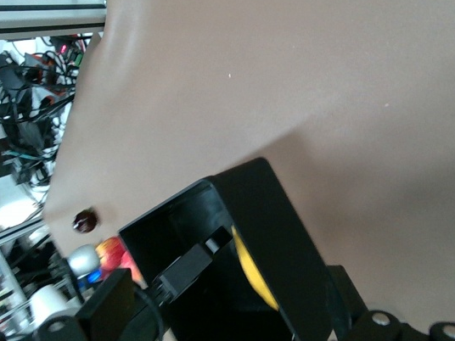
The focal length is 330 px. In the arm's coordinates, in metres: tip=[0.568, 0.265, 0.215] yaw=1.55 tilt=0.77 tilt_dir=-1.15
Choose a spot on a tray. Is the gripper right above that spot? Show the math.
Tray: pixel (266, 204)
Going straight down, the gripper lands at: (387, 144)
Error right in the image ≈ -0.114 m
Error up in the image ≈ -0.093 m
Image right, in the arm's axes = (cos(yaw), sin(yaw)) = (cos(1.55), sin(1.55)) = (0.021, 1.000)
Image up, in the arm's axes = (-sin(yaw), cos(yaw)) = (-1.000, 0.021)
Move = error right × image right + error up × image up = -0.114 × (0.021, 1.000) + (-0.093) × (-1.000, 0.021) = (0.091, -0.116) m
New position = tip + move = (0.568, 0.265) + (0.091, -0.116) = (0.659, 0.149) m
Length of the move = √(0.091² + (-0.116)²) = 0.147 m
Lined up (within 0.02 m)? 0.147 ≥ 0.02, so no
